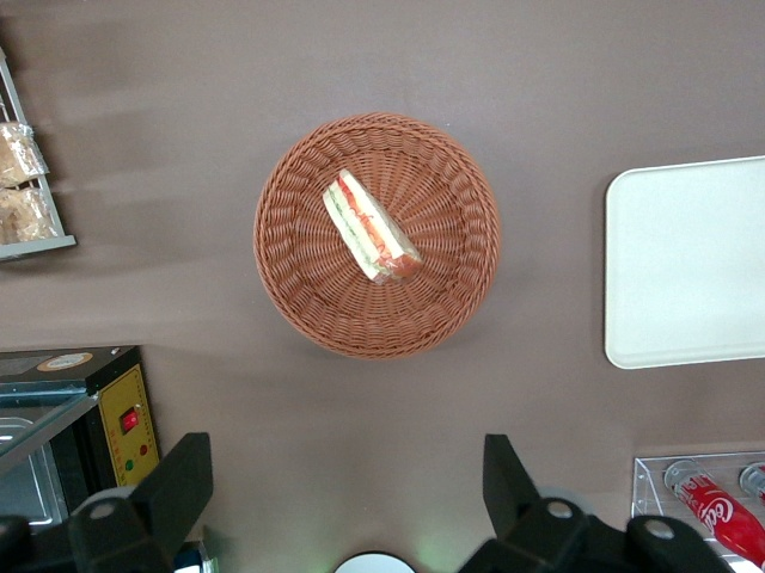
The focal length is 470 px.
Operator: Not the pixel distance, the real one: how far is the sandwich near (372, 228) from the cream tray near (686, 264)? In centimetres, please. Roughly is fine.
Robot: ~42 cm
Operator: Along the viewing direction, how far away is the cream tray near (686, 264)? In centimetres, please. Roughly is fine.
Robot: ~60 cm
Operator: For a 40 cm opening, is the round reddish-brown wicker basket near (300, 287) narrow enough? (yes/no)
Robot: yes
